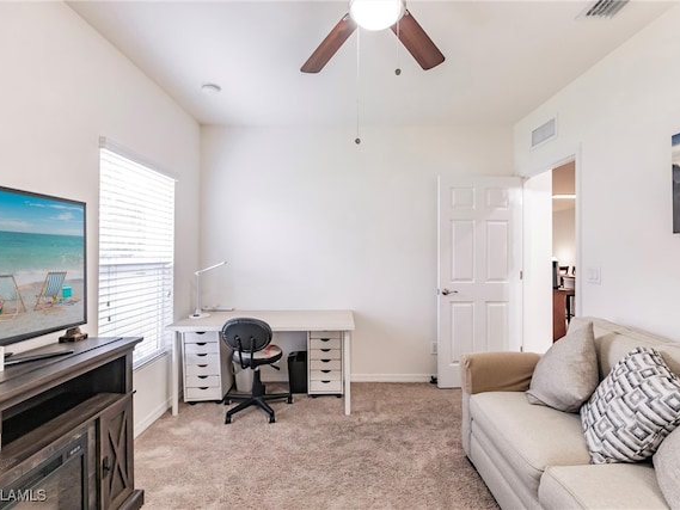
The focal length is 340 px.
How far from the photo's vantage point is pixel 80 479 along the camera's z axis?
4.85 ft

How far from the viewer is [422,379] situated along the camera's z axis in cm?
353

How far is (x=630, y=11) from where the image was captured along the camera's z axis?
181 cm

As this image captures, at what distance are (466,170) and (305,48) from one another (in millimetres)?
2123

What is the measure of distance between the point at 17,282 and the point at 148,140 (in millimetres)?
1560

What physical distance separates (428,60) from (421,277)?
2.25 m

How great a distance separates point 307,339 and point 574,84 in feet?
9.90

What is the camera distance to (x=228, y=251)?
3575mm

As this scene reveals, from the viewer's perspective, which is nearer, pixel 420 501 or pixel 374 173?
pixel 420 501

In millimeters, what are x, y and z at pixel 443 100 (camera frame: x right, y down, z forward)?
(904, -1335, 2933)

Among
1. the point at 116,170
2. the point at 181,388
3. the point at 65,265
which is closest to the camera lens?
the point at 65,265

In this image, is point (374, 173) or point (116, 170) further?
point (374, 173)

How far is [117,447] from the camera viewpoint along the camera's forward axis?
1.69m

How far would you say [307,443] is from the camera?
2400mm

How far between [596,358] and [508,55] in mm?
1942

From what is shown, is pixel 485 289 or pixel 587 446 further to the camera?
pixel 485 289

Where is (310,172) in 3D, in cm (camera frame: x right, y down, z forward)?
(-31, -86, 357)

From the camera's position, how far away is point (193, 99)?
296 cm

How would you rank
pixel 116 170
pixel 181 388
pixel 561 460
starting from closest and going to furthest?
pixel 561 460
pixel 116 170
pixel 181 388

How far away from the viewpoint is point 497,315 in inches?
133

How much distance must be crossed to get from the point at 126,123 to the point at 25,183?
36.3 inches

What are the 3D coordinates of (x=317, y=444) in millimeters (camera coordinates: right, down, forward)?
(-155, 1326, 2383)

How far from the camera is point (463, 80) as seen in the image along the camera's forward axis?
258cm
